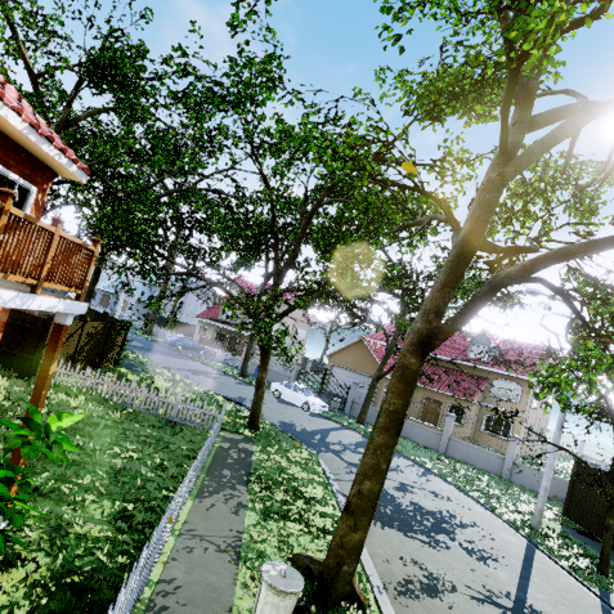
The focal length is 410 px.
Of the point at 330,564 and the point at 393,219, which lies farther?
the point at 393,219

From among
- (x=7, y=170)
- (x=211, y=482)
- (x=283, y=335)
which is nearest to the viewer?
(x=7, y=170)

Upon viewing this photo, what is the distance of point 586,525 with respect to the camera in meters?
17.6

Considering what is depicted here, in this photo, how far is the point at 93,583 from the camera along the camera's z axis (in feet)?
18.7

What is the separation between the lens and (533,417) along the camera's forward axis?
117 feet

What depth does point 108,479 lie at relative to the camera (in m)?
8.99

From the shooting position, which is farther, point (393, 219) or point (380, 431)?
point (393, 219)

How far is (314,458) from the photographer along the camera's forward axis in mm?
16227

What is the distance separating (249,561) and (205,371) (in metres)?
25.2

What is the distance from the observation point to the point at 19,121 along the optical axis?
24.1ft

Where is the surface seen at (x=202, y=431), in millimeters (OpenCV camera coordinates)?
(-3789, 4521, 14605)

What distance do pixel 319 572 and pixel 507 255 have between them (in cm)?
704

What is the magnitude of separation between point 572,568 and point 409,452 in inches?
415

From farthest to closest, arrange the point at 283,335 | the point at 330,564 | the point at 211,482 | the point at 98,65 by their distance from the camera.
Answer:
the point at 98,65 → the point at 283,335 → the point at 211,482 → the point at 330,564

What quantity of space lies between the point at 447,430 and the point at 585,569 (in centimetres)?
1319

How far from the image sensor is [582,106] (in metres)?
8.88

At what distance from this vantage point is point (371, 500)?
742 centimetres

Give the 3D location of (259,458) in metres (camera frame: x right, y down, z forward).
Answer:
(-1.68, 5.25, 14.08)

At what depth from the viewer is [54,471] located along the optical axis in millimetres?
8539

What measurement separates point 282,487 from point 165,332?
133 ft

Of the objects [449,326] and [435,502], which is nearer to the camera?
[449,326]

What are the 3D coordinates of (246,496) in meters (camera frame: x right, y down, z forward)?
(-1.60, 4.95, 10.63)

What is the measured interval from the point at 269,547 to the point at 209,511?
1630 millimetres
